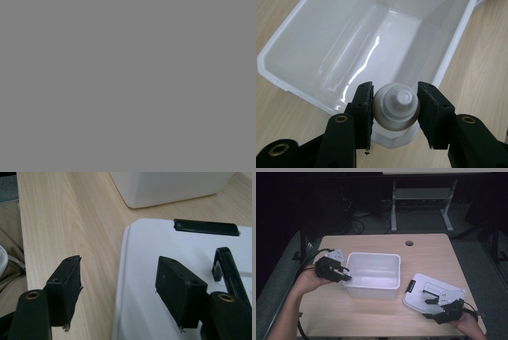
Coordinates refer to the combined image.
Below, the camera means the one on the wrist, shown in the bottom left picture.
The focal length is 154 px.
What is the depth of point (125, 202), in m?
0.232
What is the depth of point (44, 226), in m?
0.217
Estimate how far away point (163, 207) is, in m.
0.233
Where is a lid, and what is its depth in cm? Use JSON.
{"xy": [152, 241], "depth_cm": 16.8}
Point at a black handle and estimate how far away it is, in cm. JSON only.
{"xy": [226, 263], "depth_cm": 11.0}
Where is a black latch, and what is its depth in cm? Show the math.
Pixel: (205, 228)
Edges: (175, 225), (238, 230)
Apparent size = √((238 − 175)² + (230 − 225)²) = 63 px
Real size ≈ 7.0 cm
Depth = focal length × real size / apparent size = 154 × 7.0 / 63 = 17.1 cm
